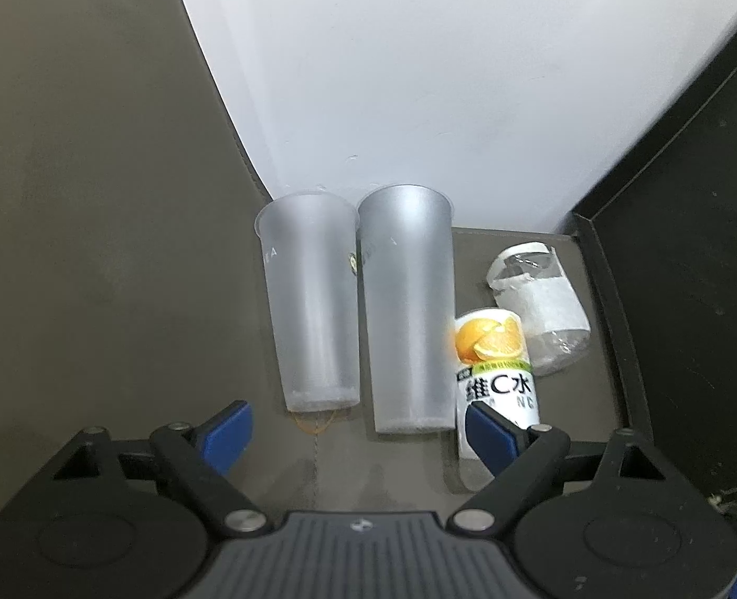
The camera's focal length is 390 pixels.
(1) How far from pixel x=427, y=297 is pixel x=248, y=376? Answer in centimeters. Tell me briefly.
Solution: Roughly 13.3 cm in a straight line.
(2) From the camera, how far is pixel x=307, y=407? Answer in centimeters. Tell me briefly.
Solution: Around 25.0 cm.
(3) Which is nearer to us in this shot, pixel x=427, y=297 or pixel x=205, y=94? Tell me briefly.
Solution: Pixel x=205, y=94 is closer to the camera.
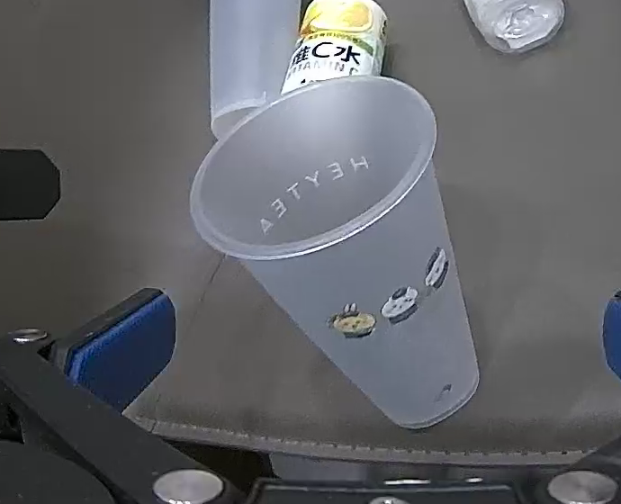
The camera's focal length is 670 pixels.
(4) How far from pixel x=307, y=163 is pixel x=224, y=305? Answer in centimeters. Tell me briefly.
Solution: Roughly 16.9 cm in a straight line.
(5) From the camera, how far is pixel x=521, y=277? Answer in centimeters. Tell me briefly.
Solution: Around 32.7 cm.
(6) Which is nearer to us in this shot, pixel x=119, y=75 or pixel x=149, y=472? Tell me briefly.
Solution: Pixel x=149, y=472 is closer to the camera.
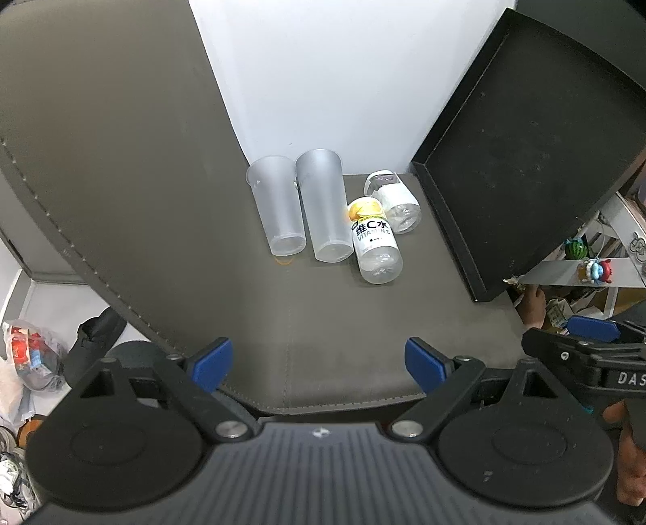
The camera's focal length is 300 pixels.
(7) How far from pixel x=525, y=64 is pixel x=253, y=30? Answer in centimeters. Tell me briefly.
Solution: Roughly 43.5 cm in a straight line.
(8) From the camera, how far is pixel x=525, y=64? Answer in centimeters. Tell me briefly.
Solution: Around 31.9 cm.
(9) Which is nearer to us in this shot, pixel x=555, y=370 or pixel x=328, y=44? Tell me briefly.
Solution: Pixel x=555, y=370 is closer to the camera.
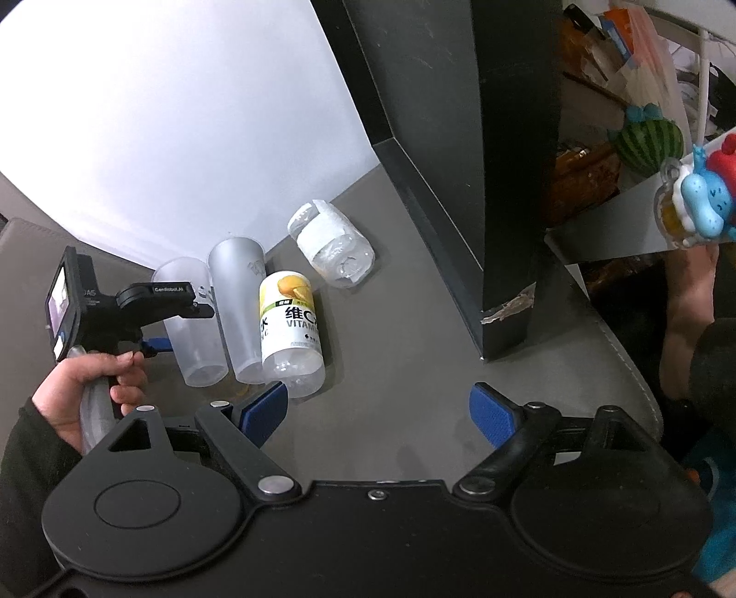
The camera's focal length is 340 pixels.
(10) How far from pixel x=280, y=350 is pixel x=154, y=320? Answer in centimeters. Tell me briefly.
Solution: Roughly 12.6 cm in a straight line.
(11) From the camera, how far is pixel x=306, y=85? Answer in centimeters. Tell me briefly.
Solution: Around 34.0 cm.
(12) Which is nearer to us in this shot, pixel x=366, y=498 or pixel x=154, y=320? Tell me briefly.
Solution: Pixel x=366, y=498 is closer to the camera.
